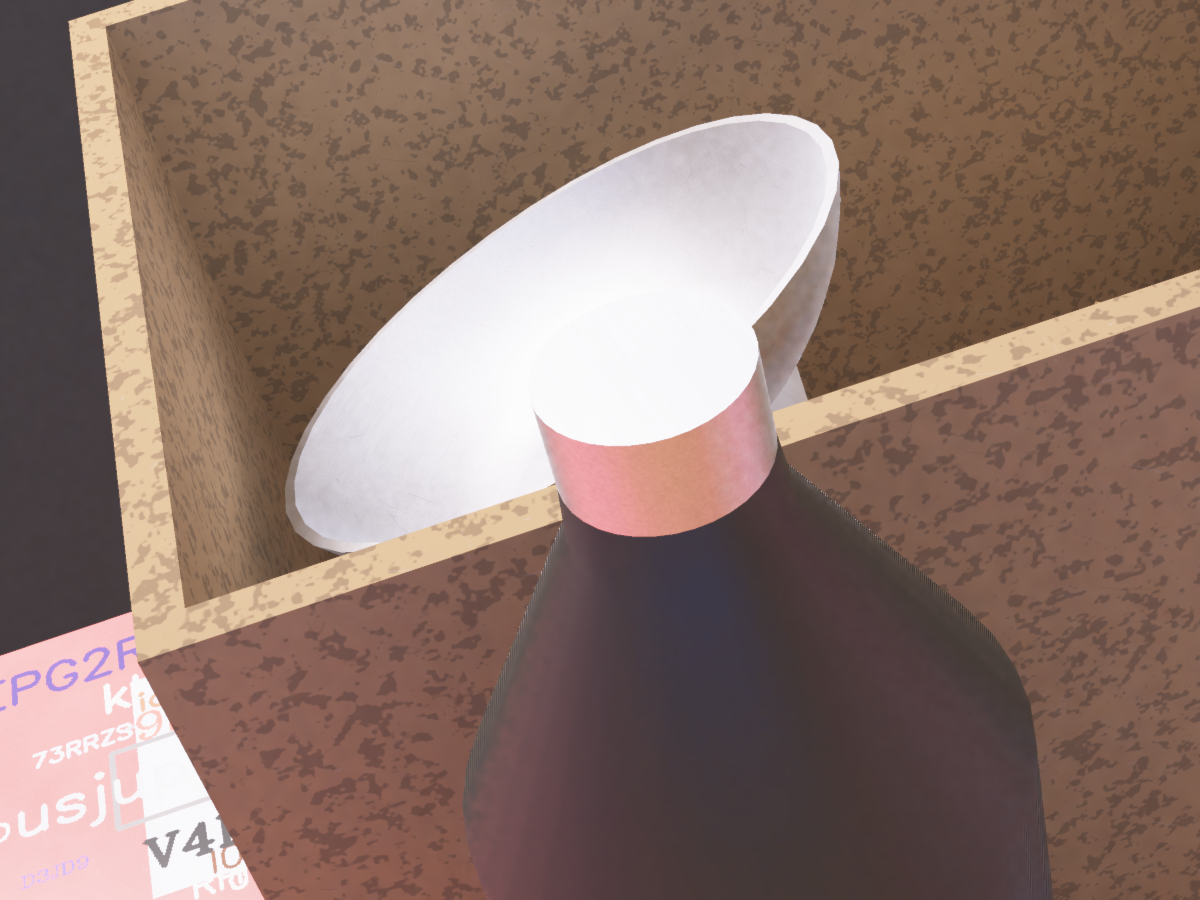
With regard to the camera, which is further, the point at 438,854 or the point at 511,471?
the point at 511,471

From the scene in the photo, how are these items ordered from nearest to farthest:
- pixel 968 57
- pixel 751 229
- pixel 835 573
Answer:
pixel 835 573
pixel 751 229
pixel 968 57

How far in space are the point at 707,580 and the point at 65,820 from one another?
0.439 meters

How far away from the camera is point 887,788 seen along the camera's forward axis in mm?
280

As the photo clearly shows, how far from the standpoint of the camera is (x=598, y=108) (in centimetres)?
62.0

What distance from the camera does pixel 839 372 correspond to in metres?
0.708

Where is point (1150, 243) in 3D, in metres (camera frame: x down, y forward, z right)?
(-0.071, 0.706, 0.189)

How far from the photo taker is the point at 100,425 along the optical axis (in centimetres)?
108.4

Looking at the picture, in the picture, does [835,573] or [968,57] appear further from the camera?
[968,57]

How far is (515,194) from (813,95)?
3.82 inches

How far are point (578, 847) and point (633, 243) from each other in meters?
0.306

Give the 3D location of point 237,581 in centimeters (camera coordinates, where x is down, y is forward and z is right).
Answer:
(3.0, 46.4, -8.2)

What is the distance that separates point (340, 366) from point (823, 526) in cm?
39.4

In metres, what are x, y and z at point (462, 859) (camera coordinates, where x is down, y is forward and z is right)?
(0.086, 0.432, -0.029)

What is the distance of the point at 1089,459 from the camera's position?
40.4 cm

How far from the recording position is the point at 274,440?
25.56 inches

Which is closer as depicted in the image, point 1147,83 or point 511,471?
point 511,471

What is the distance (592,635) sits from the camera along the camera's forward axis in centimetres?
27.6

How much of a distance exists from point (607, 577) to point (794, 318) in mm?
196

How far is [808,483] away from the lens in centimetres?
28.6

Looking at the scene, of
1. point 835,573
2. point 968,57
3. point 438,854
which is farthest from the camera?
point 968,57

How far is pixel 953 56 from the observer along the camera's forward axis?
640 mm

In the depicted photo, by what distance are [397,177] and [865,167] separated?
5.94 inches
